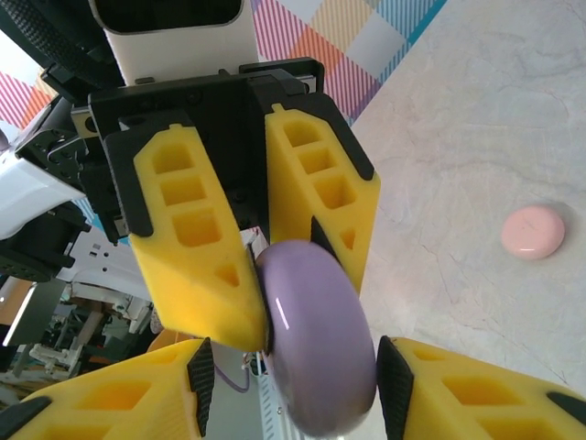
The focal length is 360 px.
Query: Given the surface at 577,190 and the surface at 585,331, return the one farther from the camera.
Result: The surface at 577,190 sits farther back.
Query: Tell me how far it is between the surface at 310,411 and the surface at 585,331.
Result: 29.1cm
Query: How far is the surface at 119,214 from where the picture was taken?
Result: The depth is 14.6cm.
